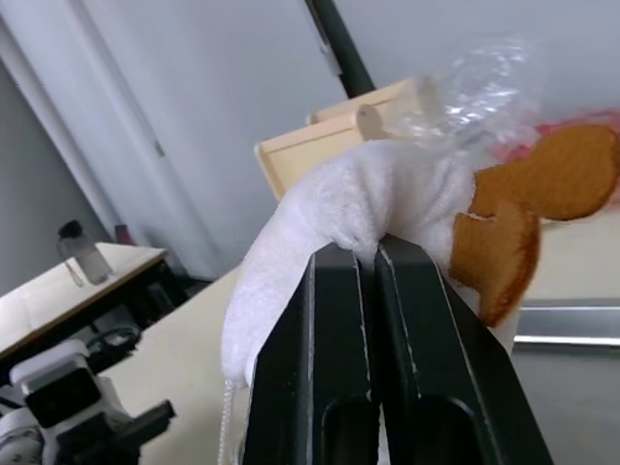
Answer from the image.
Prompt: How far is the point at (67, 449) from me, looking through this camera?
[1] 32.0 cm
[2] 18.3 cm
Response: [1] 32.0 cm

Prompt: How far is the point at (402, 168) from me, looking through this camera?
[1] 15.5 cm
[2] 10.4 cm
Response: [2] 10.4 cm

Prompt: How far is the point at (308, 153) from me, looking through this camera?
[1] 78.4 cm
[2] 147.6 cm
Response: [1] 78.4 cm

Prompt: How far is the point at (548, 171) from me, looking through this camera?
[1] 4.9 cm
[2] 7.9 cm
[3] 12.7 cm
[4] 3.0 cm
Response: [2] 7.9 cm

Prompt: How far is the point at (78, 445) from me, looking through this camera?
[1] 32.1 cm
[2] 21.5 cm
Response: [1] 32.1 cm

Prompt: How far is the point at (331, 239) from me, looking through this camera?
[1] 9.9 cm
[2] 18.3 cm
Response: [1] 9.9 cm

